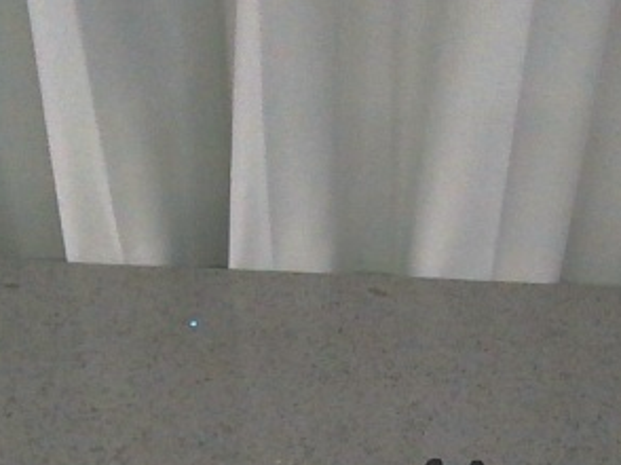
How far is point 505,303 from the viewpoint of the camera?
0.640 meters

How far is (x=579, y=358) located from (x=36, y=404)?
36.0 centimetres

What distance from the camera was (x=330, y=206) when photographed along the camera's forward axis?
2.142 feet

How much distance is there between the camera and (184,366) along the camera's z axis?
1.848 ft

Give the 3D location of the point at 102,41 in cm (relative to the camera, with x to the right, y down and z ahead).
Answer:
(-13.8, -12.7, 58.8)

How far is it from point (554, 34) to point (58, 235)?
42.1 centimetres

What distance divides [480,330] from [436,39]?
0.209 meters

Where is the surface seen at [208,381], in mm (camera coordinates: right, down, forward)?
(-66, 97, 548)

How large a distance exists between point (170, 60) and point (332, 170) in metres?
0.141

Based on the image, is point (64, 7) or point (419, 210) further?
point (419, 210)

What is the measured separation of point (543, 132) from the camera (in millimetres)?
604

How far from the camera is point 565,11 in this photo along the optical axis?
0.562 metres

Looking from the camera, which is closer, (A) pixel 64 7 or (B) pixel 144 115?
(A) pixel 64 7

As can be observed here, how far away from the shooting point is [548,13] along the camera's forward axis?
564mm

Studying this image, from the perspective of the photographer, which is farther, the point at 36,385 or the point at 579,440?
the point at 36,385

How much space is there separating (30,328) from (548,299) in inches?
15.16

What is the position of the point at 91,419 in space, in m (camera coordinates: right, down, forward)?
(-0.132, 0.114, 0.511)

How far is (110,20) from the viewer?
58.6 centimetres

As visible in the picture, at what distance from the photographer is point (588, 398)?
0.531 metres

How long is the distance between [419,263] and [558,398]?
0.595ft

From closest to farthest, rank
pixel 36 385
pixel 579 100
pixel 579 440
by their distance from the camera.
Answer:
1. pixel 579 440
2. pixel 36 385
3. pixel 579 100

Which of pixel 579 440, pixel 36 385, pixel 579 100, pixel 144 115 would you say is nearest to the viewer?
pixel 579 440

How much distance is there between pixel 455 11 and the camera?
0.578 metres
